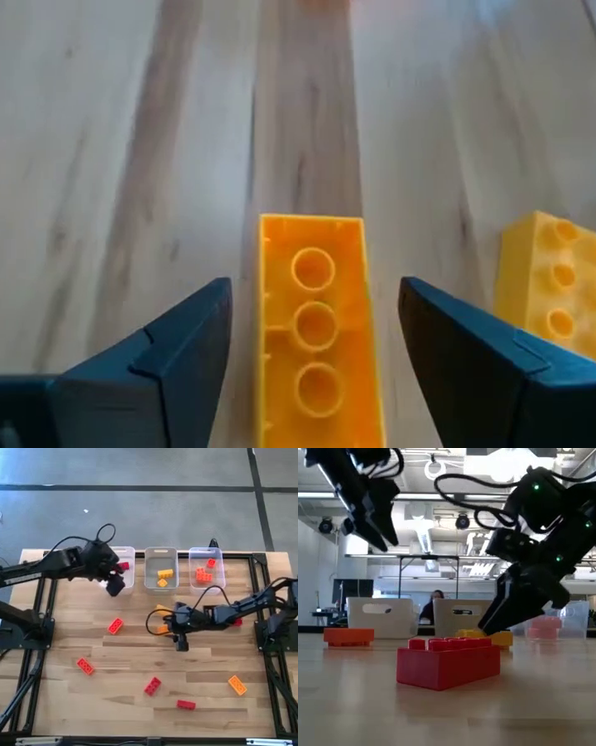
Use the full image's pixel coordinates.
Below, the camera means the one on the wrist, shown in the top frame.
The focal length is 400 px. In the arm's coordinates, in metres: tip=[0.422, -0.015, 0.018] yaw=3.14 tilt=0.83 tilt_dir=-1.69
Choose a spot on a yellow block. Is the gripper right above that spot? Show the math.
Yellow block: at (561, 286)
Spot straight below the gripper: (317, 298)
Offset right in the picture ~ 0.076 m
Offset up in the picture ~ 0.006 m
Picture right, in the arm's axes = (cos(yaw), sin(yaw)) = (cos(3.14), sin(3.14)) = (-1.000, 0.002)
Picture up, in the arm's axes = (-sin(yaw), cos(yaw)) = (-0.002, -1.000)
Move = offset right * picture right + offset up * picture up = 0.076 * (-1.000, 0.002) + 0.006 * (-0.002, -1.000) = (-0.076, -0.006) m
Target = tip + move = (0.422, -0.015) + (-0.076, -0.006) = (0.346, -0.021) m
Distance to move = sqrt((-0.076)**2 + (-0.006)**2) = 0.076 m
Lined up (within 0.02 m)? 0.076 >= 0.02, so no
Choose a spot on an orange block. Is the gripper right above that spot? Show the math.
Orange block: at (311, 299)
Spot straight below the gripper: (317, 298)
Offset right in the picture ~ -0.002 m
Offset up in the picture ~ 0.001 m
Picture right, in the arm's axes = (cos(yaw), sin(yaw)) = (cos(3.14), sin(3.14)) = (-1.000, 0.002)
Picture up, in the arm's axes = (-sin(yaw), cos(yaw)) = (-0.002, -1.000)
Move = offset right * picture right + offset up * picture up = -0.002 * (-1.000, 0.002) + 0.001 * (-0.002, -1.000) = (0.002, -0.001) m
Target = tip + move = (0.422, -0.015) + (0.002, -0.001) = (0.424, -0.016) m
Distance to move = sqrt(0.002**2 + (-0.001)**2) = 0.002 m
Lined up (within 0.02 m)? 0.002 < 0.02, so yes
